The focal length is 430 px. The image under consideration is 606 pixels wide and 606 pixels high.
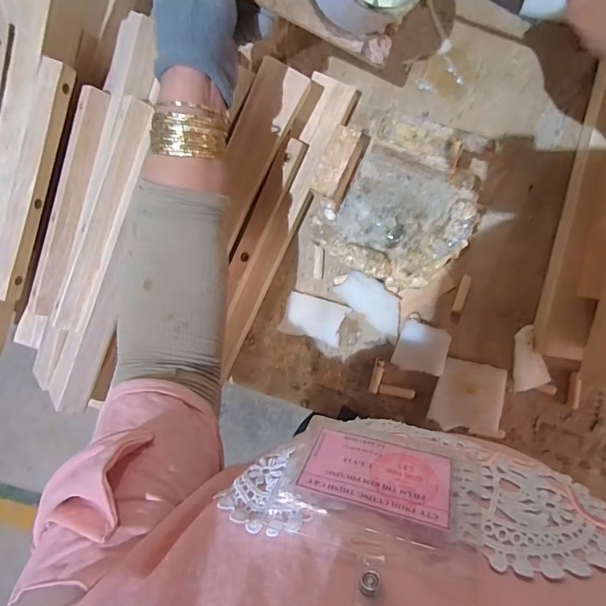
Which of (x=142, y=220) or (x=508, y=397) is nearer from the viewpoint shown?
(x=142, y=220)

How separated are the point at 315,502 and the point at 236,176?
0.31m

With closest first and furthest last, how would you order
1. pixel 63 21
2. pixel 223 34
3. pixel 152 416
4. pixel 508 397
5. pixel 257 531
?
pixel 257 531, pixel 152 416, pixel 223 34, pixel 63 21, pixel 508 397

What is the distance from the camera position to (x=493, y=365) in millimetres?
460

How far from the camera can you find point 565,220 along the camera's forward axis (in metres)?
0.42

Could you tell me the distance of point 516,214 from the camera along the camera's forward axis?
0.45 metres

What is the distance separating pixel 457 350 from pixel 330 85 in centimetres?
31.2

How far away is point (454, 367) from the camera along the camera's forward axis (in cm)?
46.0

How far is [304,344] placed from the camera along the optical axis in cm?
49.5

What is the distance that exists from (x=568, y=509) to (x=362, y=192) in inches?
10.37

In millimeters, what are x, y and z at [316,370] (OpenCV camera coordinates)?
(16, 79, 492)

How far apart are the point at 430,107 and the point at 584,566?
0.43 meters

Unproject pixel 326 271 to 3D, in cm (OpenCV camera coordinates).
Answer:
(2.7, -3.5, 48.8)

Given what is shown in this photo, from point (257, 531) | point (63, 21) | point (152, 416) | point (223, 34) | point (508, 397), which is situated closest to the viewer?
point (257, 531)

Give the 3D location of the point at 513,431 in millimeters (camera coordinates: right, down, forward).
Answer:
(235, 143, 463)

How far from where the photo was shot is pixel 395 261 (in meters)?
0.35

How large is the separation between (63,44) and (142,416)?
1.216 ft

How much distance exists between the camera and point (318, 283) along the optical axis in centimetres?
48.9

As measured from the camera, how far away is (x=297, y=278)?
0.49 metres

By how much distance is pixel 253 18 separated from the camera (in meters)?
0.34

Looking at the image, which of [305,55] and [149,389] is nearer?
[149,389]

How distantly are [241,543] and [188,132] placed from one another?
0.857ft
